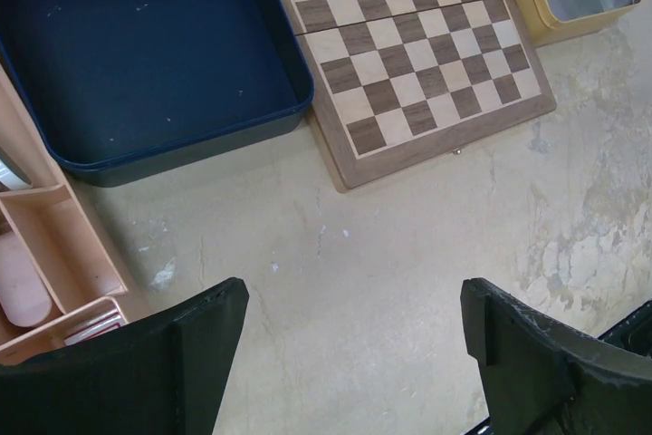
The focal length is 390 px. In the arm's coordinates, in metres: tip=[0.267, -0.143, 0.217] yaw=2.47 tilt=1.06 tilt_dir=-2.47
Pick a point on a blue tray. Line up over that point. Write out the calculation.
Blue tray: pixel (145, 76)
Going straight down, the gripper lands at: (279, 291)
Offset right in the picture ≈ -0.117 m
Offset up in the picture ≈ 0.170 m
Picture right, in the arm's axes = (cos(yaw), sin(yaw)) = (cos(2.47), sin(2.47)) = (-0.783, 0.622)
Picture up, in the arm's axes = (-sin(yaw), cos(yaw)) = (-0.622, -0.783)
Move = offset right * picture right + offset up * picture up = -0.117 * (-0.783, 0.622) + 0.170 * (-0.622, -0.783) = (-0.014, -0.206) m
New position = tip + move = (0.267, -0.143) + (-0.014, -0.206) = (0.253, -0.349) m
Length of the move = sqrt((-0.014)^2 + (-0.206)^2) = 0.206 m
Already lined up (within 0.02 m)? 0.206 >= 0.02, so no
